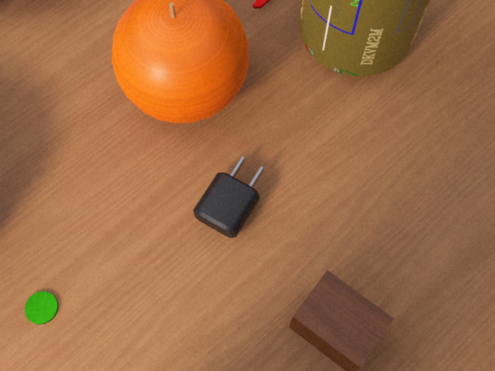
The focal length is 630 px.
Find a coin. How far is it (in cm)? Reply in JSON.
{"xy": [41, 308], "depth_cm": 34.7}
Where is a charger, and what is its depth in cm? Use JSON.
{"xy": [228, 202], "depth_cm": 35.3}
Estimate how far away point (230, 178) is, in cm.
35.9
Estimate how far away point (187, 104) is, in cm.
34.2
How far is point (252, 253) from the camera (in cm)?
35.9
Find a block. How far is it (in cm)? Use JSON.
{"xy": [340, 322], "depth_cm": 30.9}
